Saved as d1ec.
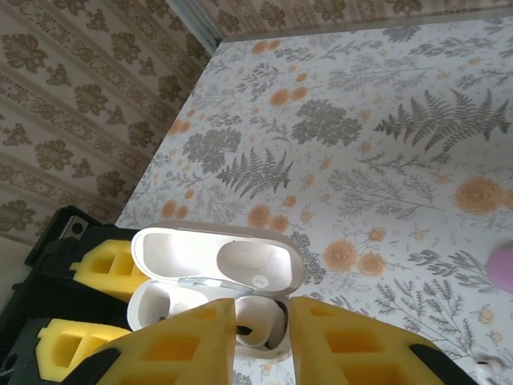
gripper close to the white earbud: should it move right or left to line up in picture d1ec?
right
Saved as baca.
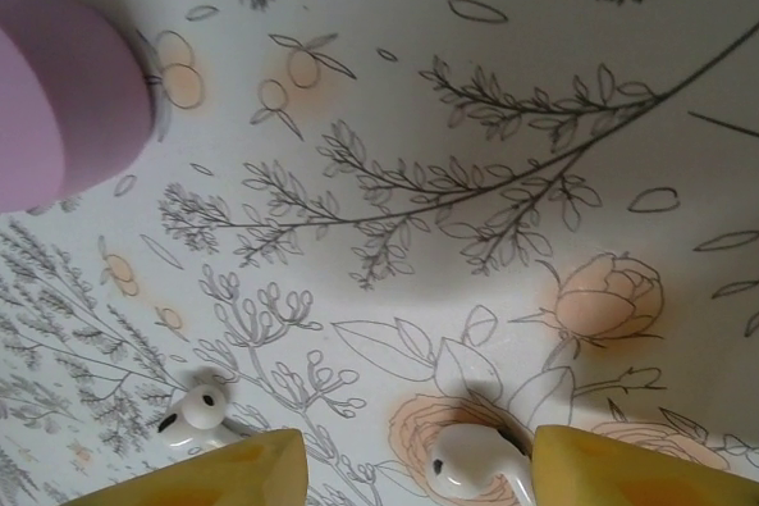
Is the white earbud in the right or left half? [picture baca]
left
